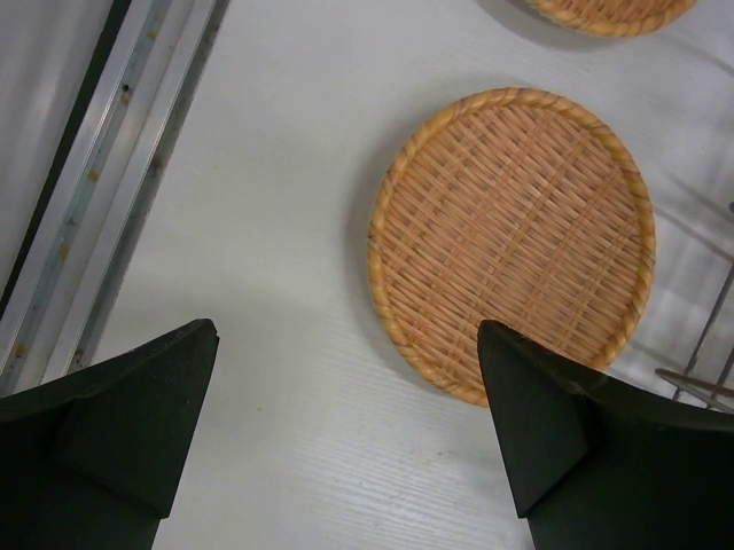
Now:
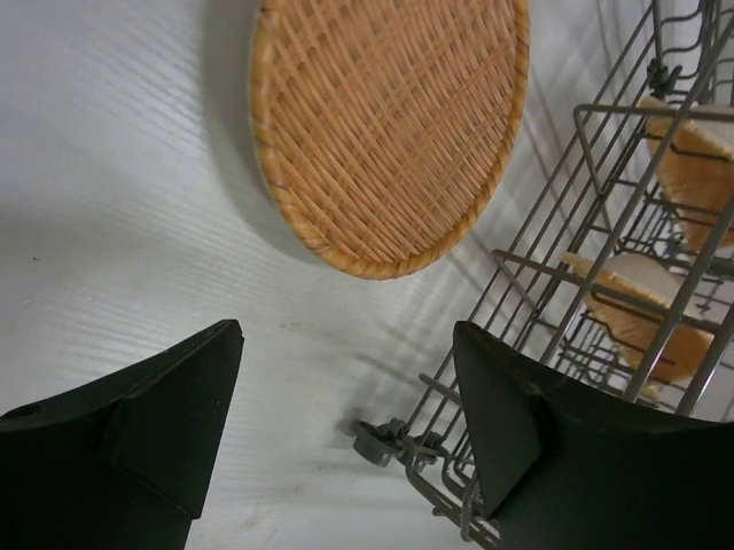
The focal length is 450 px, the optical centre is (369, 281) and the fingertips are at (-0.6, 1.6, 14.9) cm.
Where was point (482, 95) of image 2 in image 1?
[600, 225]
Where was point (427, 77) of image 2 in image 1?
[532, 228]
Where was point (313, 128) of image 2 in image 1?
[428, 296]
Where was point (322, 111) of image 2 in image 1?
[434, 282]
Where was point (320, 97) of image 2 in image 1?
[429, 273]
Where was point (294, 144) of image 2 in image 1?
[412, 311]
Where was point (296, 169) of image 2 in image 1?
[417, 328]
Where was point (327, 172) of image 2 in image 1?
[448, 325]
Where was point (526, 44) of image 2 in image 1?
[635, 171]
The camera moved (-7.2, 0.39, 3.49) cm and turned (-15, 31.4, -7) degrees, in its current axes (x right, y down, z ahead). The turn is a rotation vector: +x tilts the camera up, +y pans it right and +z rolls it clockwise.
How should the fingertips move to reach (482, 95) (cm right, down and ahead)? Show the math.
Same point in image 1: (600, 225)
Lens distortion: small
With the camera's turn undone = (600, 225) rotated by (15, -31.4, 7) degrees = (352, 123)
Shift in x = 352 - 482 = -130 px
Pixels from centre = 352 - 369 = -17 px
Depth = (focal length * move right - pixels from centre * move ahead) / shift = (450 * (-7.2) - (-17) * 3.49) / (-130) = (-3240 - (-59.33)) / (-130) = -3180.67 / (-130) = 24.5 cm
Right of the camera = (x - centre x) * depth / focal length = (482 - 369) * 24.5 / 450 = 6.2 cm
Down from the camera = (y - centre y) * depth / focal length = (95 - 281) * 24.5 / 450 = -10.1 cm
From the fingertips = (right, down, depth) - fingertips = (6.2, -10.1, 24.5) - (-0.6, 1.6, 14.9) = (6.8, -11.7, 9.6) cm
Is that point where the fingertips would close? no
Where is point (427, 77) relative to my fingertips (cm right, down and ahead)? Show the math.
Same point in image 1: (532, 228)
Lens distortion: small
With the camera's turn undone = (532, 228) rotated by (15, -31.4, 7) degrees = (292, 110)
Shift in x = 292 - 427 = -135 px
Pixels from centre = 292 - 369 = -77 px
Depth = (focal length * move right - pixels from centre * move ahead) / shift = (450 * (-7.2) - (-77) * 3.49) / (-135) = (-3240 - (-268.73)) / (-135) = -2971.27 / (-135) = 22.0 cm
Right of the camera = (x - centre x) * depth / focal length = (427 - 369) * 22.0 / 450 = 2.8 cm
Down from the camera = (y - centre y) * depth / focal length = (77 - 281) * 22.0 / 450 = -10.0 cm
From the fingertips = (right, down, depth) - fingertips = (2.8, -10.0, 22.0) - (-0.6, 1.6, 14.9) = (3.4, -11.6, 7.1) cm
Is that point where the fingertips would close? no
